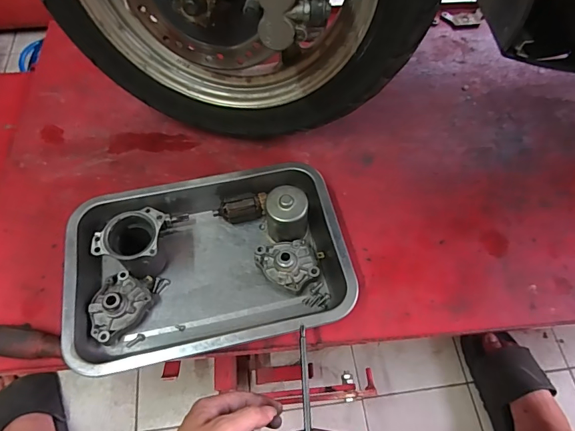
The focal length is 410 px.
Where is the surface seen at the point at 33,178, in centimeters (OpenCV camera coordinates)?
(-34.6, -5.1, 55.2)

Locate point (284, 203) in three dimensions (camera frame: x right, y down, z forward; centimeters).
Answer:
(-0.3, -1.3, 45.8)

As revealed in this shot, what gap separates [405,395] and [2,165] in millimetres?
749

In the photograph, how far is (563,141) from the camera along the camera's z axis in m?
0.61

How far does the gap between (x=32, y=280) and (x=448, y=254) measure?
20.07 inches

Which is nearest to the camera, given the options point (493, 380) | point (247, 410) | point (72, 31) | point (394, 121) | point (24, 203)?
point (247, 410)

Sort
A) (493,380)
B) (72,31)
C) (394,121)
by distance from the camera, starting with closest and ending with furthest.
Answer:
(72,31)
(394,121)
(493,380)

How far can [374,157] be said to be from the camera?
0.59 metres

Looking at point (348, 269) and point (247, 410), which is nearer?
point (247, 410)

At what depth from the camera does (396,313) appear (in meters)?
0.48

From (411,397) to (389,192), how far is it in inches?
16.19

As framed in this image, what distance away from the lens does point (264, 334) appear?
414mm

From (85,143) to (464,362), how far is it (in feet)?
2.46

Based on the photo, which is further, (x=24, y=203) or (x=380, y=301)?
(x=24, y=203)

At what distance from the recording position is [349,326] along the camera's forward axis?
1.519ft

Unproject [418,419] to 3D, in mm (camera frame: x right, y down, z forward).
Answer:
(232, 362, 718)

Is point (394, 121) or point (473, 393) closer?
point (394, 121)

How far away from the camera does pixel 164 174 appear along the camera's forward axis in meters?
0.56

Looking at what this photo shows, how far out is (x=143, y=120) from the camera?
0.61m

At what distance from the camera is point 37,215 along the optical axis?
20.56 inches

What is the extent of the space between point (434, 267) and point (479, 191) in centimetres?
14.5

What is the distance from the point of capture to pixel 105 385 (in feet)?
2.41

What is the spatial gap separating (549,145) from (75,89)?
73.1cm
